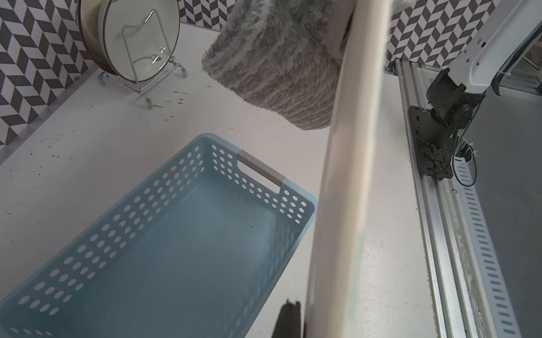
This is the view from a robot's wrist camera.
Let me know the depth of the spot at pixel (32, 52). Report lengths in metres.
0.461 m
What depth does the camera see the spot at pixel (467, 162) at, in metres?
0.497 m
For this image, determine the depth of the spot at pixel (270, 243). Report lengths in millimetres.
397 mm
